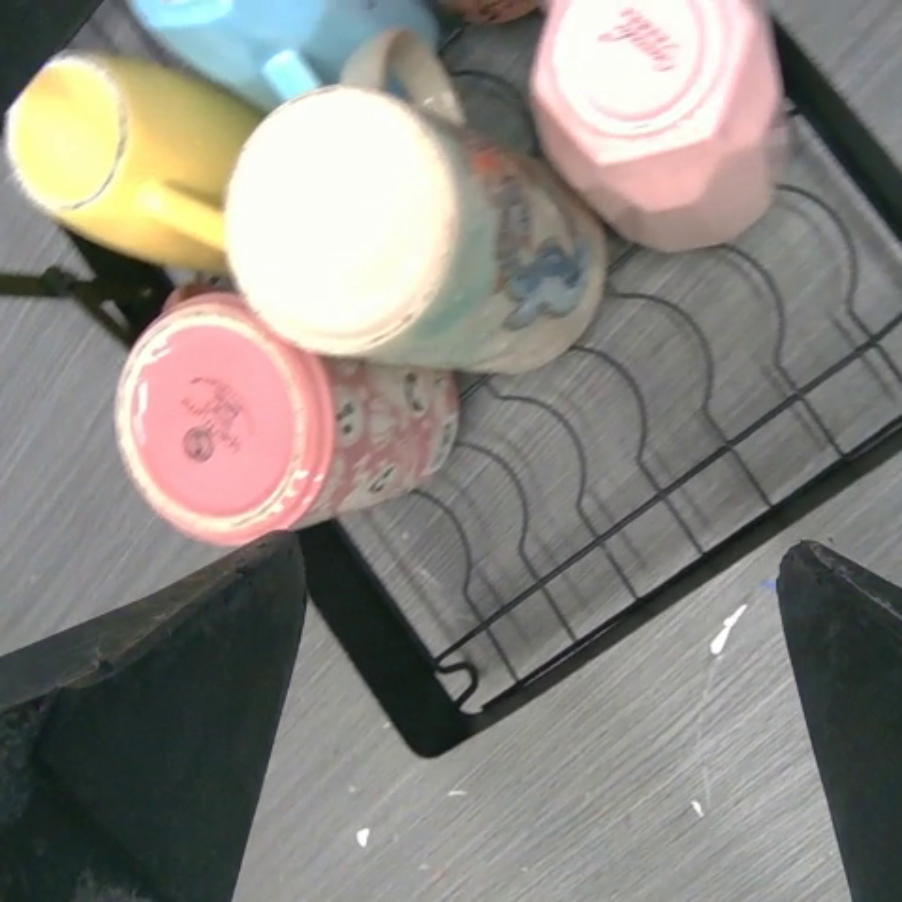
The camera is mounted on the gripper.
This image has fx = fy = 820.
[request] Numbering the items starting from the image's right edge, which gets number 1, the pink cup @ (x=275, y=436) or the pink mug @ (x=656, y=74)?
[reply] the pink mug
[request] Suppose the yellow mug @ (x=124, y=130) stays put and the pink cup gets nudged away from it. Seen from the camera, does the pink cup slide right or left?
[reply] right
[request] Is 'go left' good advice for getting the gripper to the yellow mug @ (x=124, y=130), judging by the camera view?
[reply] yes
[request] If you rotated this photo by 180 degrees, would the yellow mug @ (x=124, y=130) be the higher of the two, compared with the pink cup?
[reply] no
